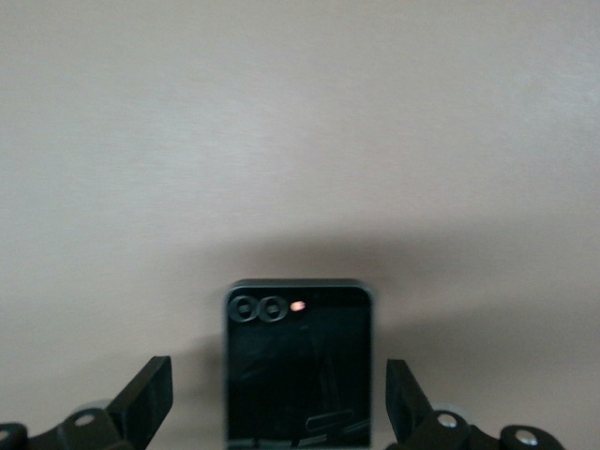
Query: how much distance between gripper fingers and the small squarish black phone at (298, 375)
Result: around 10 mm
